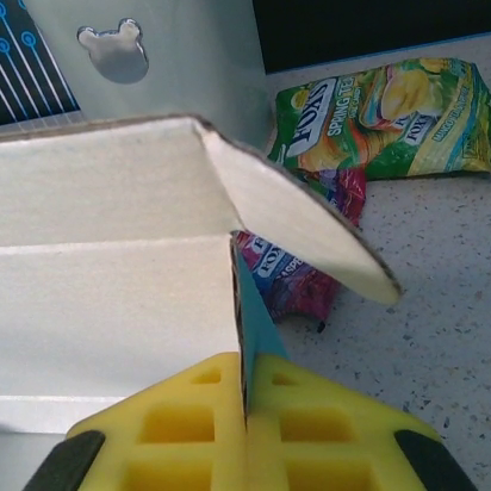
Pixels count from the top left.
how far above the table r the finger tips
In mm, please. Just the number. 117
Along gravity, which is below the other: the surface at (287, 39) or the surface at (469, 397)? surface at (469, 397)
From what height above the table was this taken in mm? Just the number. 200
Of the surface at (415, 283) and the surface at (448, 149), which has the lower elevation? surface at (415, 283)
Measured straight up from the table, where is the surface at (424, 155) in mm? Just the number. 25
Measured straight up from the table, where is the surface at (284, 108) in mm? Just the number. 20
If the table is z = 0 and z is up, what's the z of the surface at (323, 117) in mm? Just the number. 28
